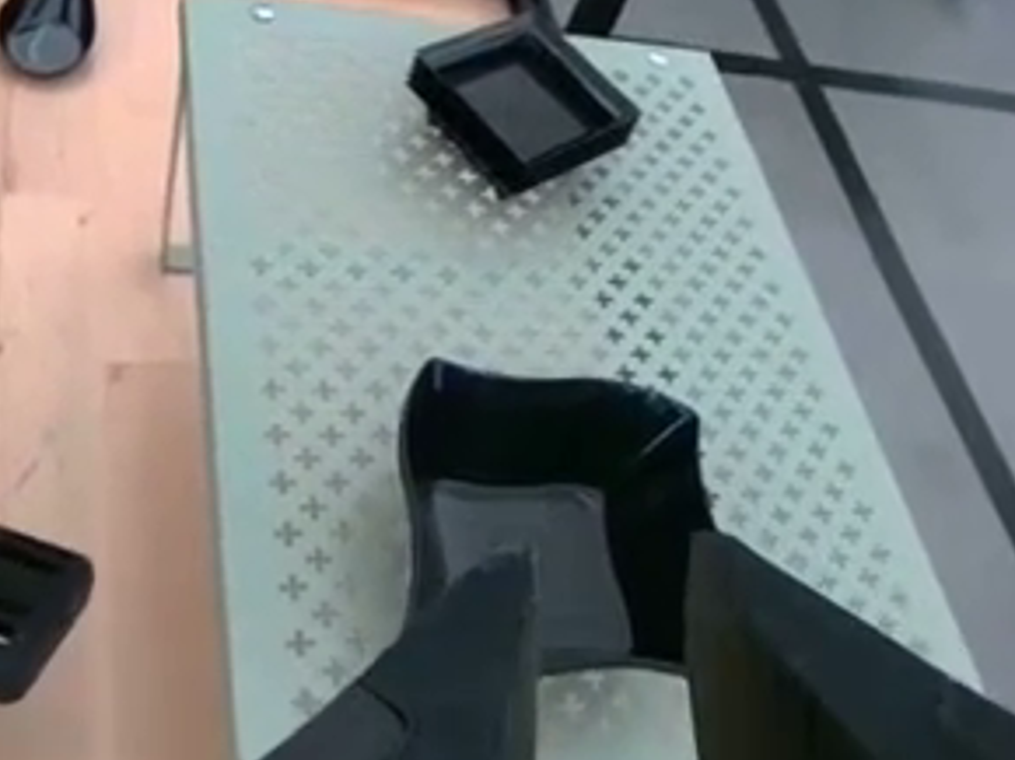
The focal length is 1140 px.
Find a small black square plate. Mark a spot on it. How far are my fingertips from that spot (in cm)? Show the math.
Where the fingertips would meet: at (599, 584), depth ≈ 10.9 cm
Small black square plate: at (523, 99), depth ≈ 42.7 cm
Ahead = object depth - fingertip depth = 42.7 - 10.9 = 31.8 cm
Right of the fingertips ≈ 0.2 cm
Down from the fingertips ≈ -12.8 cm
Straight-line distance = sqrt(ahead^2 + right^2 + down^2) = sqrt(31.8^2 + 0.2^2 + (-12.8)^2) = 34.3 cm
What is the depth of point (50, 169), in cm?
55.7
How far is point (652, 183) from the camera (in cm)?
44.8
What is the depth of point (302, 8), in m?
0.441
